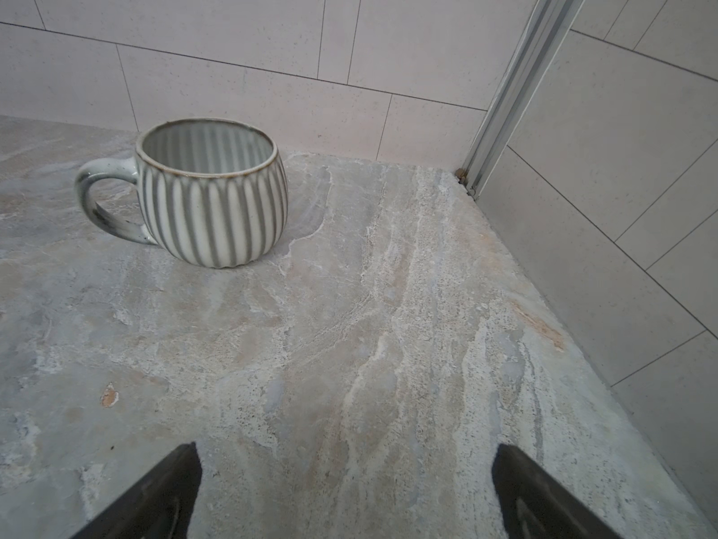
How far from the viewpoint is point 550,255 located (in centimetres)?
37.7

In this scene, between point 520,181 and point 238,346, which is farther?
point 520,181

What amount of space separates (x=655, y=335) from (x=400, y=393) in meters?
0.25

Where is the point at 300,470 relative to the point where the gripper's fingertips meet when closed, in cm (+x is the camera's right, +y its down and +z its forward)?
(-2.5, 4.2, 6.1)

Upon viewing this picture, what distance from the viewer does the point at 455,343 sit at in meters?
0.24

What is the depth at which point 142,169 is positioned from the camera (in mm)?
177

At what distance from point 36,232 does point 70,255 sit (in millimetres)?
37

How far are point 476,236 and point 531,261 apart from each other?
0.11 m

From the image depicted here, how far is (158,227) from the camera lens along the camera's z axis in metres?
0.19

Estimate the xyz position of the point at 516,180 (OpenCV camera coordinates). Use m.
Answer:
(0.213, -0.110, 0.433)

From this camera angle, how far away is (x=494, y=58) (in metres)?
0.41

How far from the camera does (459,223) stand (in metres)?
0.36

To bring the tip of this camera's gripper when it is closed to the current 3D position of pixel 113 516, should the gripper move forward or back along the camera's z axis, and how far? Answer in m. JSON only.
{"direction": "back", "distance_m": 0.030}

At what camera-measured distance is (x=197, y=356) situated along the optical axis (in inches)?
7.09

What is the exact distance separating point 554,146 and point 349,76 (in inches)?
10.14

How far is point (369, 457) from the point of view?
164 mm

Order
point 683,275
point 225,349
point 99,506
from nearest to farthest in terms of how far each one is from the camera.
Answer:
point 99,506 → point 225,349 → point 683,275

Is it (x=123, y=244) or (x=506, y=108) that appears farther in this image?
(x=506, y=108)

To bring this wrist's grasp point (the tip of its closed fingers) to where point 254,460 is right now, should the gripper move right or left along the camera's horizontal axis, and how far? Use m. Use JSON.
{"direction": "left", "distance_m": 0.048}

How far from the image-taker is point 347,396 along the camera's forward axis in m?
0.18

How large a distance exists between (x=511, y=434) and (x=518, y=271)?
0.564 ft

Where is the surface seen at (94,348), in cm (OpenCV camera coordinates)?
(-15.7, 4.4, 16.8)

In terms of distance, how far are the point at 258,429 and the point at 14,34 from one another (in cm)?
43.4

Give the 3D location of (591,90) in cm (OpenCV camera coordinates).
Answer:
(24.2, -17.4, 34.6)

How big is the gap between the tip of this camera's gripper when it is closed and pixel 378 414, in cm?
9.7

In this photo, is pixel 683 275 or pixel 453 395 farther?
pixel 683 275

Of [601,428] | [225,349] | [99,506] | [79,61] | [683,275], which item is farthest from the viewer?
[79,61]
